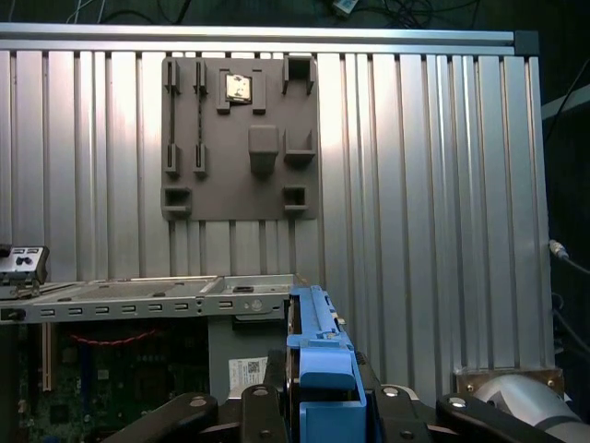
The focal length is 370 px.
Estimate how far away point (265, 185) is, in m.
0.489
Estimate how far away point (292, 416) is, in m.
0.113
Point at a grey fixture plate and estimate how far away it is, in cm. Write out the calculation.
Pixel: (222, 145)
Edges: (238, 59), (239, 219)
Size in pixels = √((239 - 238)² + (219 - 59)²) = 160 px
Actual size ≈ 21.5 cm
Depth = focal length × actual size / size in pixels = 370 × 21.5 / 160 = 49.7 cm
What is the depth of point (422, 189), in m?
0.517
